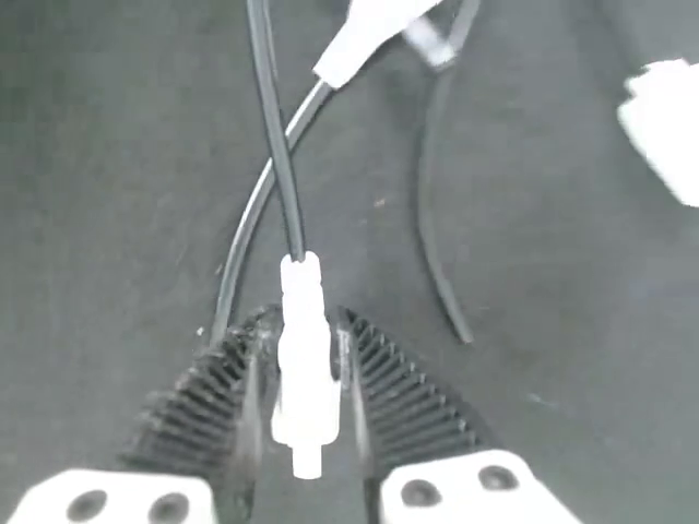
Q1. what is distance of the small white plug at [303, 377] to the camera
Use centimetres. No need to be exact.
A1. It's 12 cm away.

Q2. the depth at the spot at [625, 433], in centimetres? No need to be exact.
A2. I'd estimate 21 cm.

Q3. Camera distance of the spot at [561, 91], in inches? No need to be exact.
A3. 6 in, roughly.

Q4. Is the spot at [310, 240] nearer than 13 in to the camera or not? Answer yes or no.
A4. yes

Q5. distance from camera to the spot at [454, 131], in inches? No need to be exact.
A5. 6 in from the camera.

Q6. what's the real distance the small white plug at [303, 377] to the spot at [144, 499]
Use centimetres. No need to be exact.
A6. roughly 5 cm

